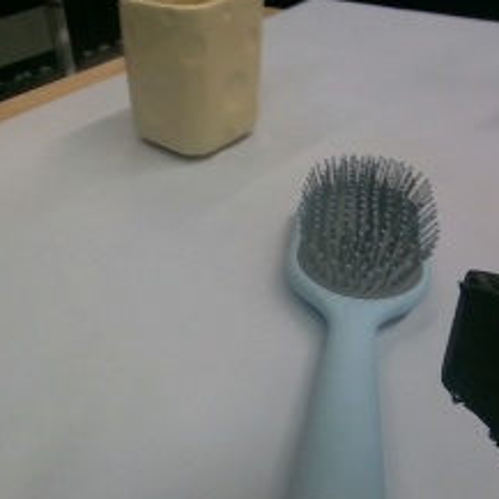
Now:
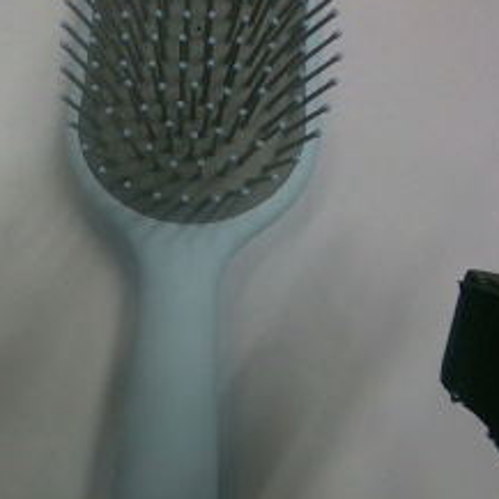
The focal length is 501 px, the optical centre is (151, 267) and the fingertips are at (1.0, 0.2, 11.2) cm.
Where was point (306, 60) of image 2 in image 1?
[420, 227]
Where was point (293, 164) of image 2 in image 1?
[418, 276]
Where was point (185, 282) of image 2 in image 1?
[356, 325]
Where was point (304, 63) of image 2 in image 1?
[419, 228]
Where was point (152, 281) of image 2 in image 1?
[336, 327]
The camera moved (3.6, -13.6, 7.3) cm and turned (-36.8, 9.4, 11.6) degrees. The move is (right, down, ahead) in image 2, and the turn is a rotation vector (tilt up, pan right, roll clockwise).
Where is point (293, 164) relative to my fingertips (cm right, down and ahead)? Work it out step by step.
Same point in image 1: (418, 276)
Lens distortion: small
Without the rotation = (418, 276) rotated by (36.8, -9.4, -11.6) degrees = (331, -140)
Parallax in y = -140 - 164 = -304 px
Pixels from centre = -140 - 267 = -407 px
Depth = (focal length * move down - pixels from centre * move ahead) / parallax = (501 * (-13.6) - (-407) * 7.3) / (-304) = (-6813.6 - (-2971.1)) / (-304) = -3842.5 / (-304) = 12.6 cm
Right of the camera = (x - centre x) * depth / focal length = (293 - 151) * 12.6 / 501 = 3.6 cm
Down from the camera = (y - centre y) * depth / focal length = (164 - 267) * 12.6 / 501 = -2.6 cm
Offset = (right, down, depth) - fingertips = (3.6, -2.6, 12.6) - (1.0, 0.2, 11.2) = (2.6, -2.8, 1.4) cm
If I closed now, would that point be between the fingertips? no
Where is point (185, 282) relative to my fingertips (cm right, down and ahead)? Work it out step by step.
Same point in image 1: (356, 325)
Lens distortion: small
Without the rotation = (356, 325) rotated by (36.8, -9.4, -11.6) degrees = (262, -59)
Parallax in y = -59 - 282 = -341 px
Pixels from centre = -59 - 267 = -326 px
Depth = (focal length * move down - pixels from centre * move ahead) / parallax = (501 * (-13.6) - (-326) * 7.3) / (-341) = (-6813.6 - (-2379.8)) / (-341) = -4433.8 / (-341) = 13.0 cm
Right of the camera = (x - centre x) * depth / focal length = (185 - 151) * 13.0 / 501 = 0.9 cm
Down from the camera = (y - centre y) * depth / focal length = (282 - 267) * 13.0 / 501 = 0.4 cm
Offset = (right, down, depth) - fingertips = (0.9, 0.4, 13.0) - (1.0, 0.2, 11.2) = (-0.1, 0.2, 1.8) cm
If I closed now, would that point be between the fingertips? no
